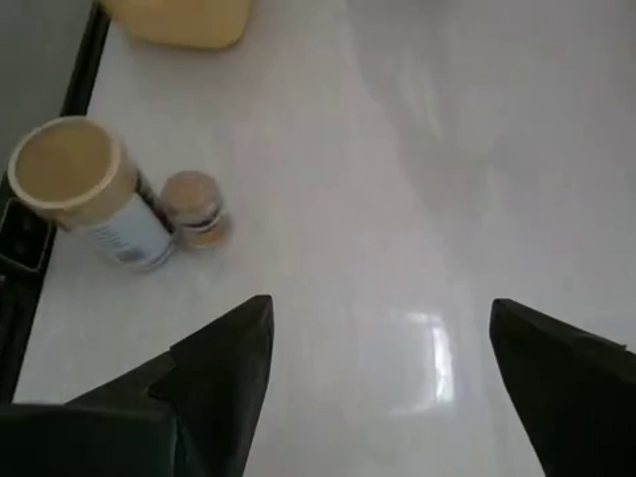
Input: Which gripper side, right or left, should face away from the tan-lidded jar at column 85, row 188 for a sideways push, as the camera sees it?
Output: Right.
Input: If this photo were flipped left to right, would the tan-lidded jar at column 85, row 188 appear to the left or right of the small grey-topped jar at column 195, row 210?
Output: Right.
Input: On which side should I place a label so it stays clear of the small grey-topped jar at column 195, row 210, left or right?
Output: Right.
